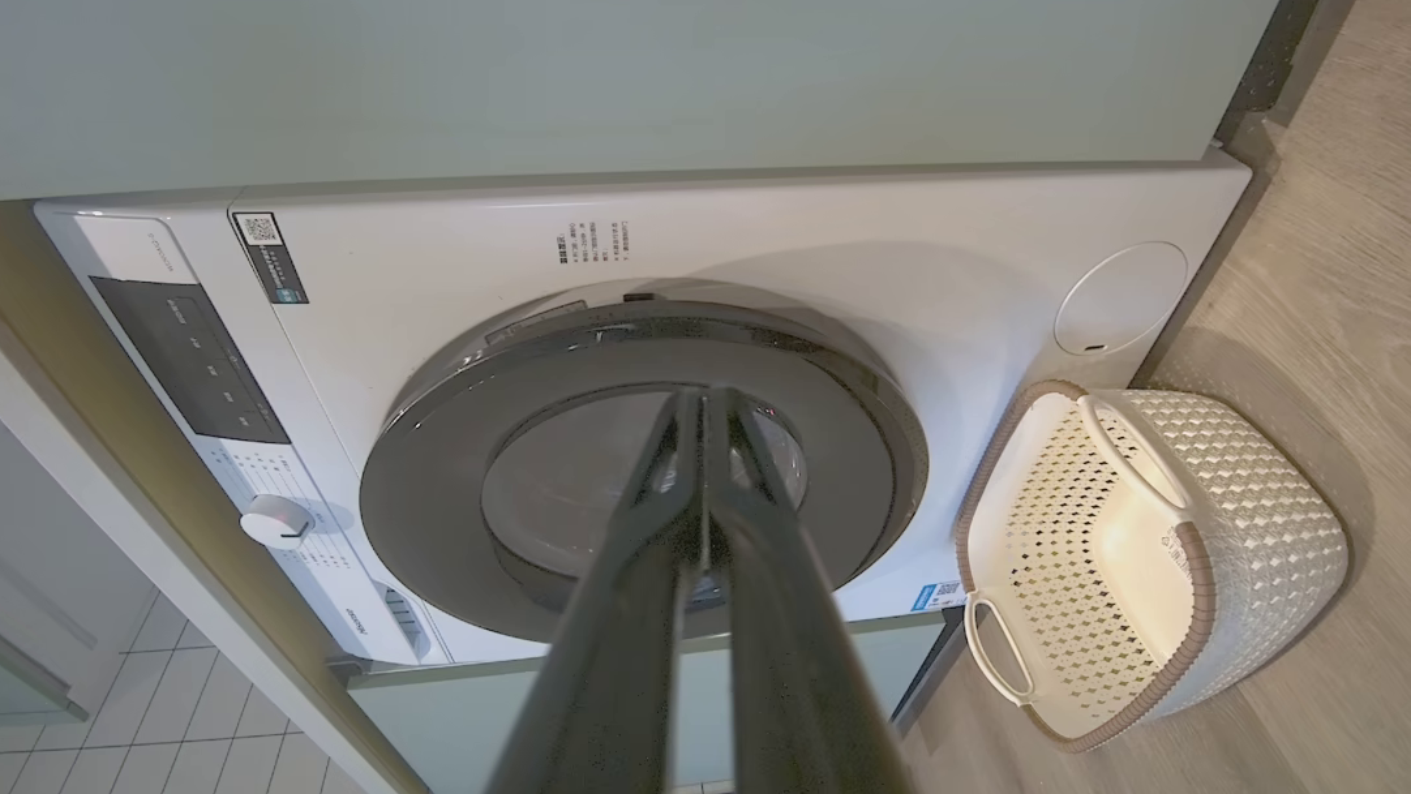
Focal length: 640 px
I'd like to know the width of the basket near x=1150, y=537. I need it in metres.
0.31

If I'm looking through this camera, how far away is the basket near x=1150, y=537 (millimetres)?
580

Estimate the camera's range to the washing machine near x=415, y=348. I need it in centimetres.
42

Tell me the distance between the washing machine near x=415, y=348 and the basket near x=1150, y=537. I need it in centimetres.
65

